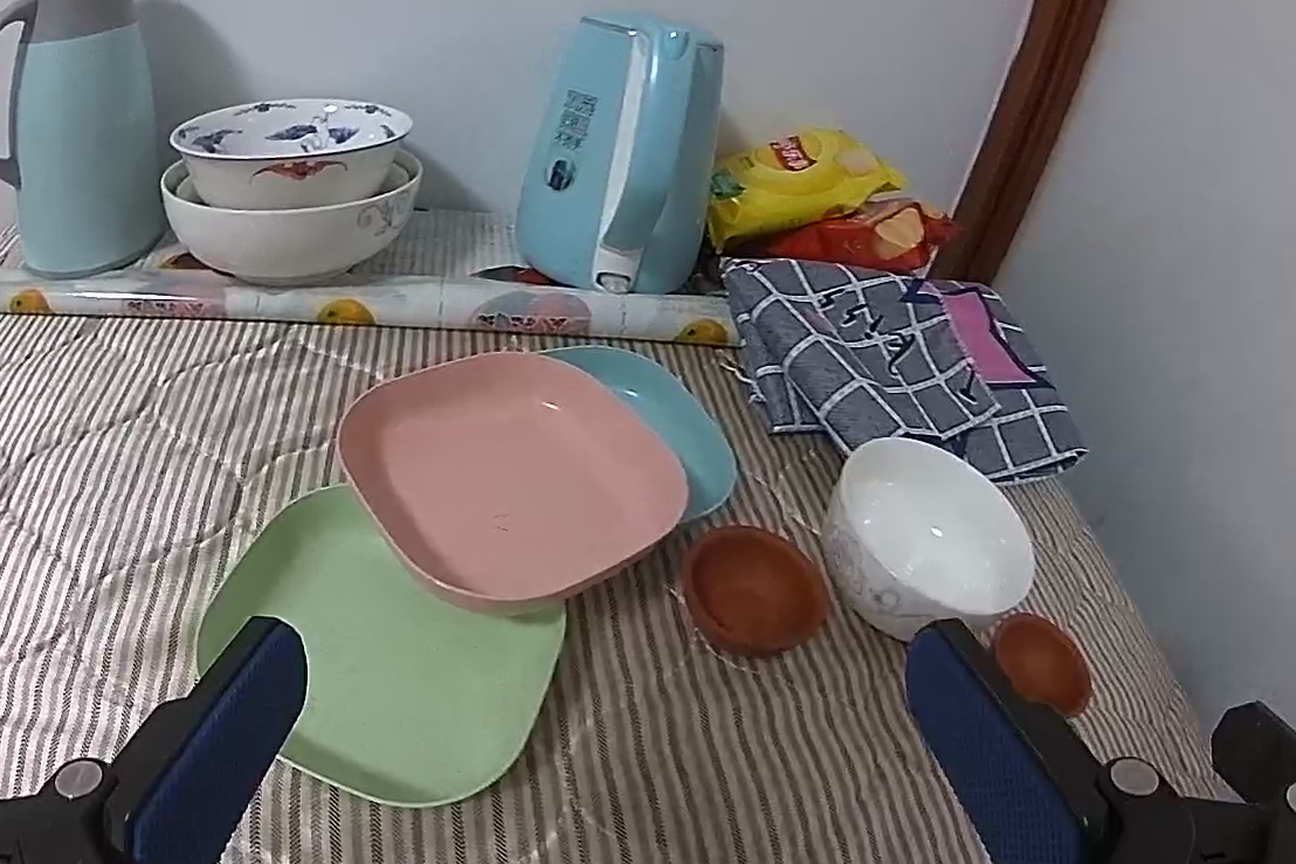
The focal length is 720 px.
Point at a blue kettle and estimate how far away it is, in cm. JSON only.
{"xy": [617, 184], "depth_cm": 46.0}
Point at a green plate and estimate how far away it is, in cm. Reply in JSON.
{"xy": [421, 706], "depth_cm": 27.5}
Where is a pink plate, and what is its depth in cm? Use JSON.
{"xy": [505, 474], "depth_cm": 34.2}
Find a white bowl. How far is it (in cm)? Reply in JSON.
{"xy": [928, 543], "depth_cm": 38.3}
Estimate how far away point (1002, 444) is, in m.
0.480
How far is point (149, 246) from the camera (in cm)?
47.7
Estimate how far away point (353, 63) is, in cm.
51.7
